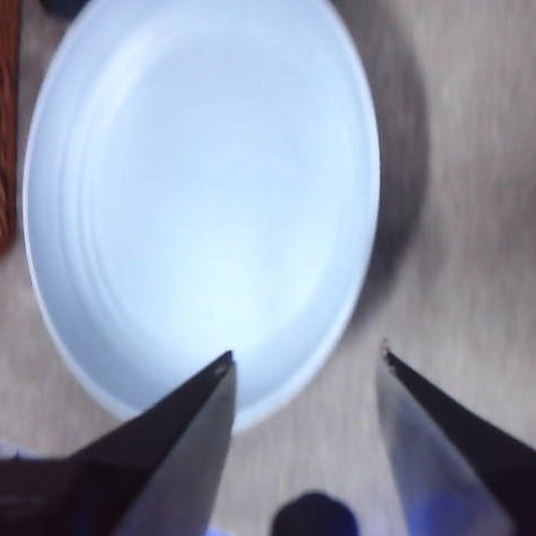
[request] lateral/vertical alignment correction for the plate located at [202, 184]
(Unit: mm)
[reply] left 49 millimeters, up 23 millimeters
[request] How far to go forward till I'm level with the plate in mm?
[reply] 128 millimeters
